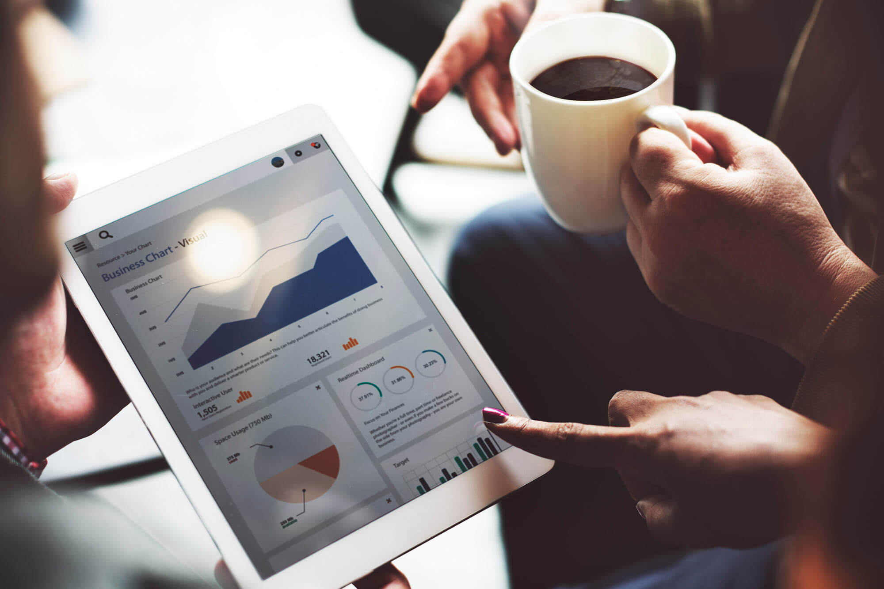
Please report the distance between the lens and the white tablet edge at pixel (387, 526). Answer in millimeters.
356 mm, roughly.
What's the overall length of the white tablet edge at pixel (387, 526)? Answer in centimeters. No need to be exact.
Estimated 22 cm.
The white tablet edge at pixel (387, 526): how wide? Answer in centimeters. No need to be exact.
I'd estimate 16 cm.
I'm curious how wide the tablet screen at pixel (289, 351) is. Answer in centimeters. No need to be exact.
14 cm
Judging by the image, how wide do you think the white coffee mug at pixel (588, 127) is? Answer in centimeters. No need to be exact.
It's about 9 cm across.
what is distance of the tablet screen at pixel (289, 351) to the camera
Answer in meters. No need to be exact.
I'd say 0.36 m.
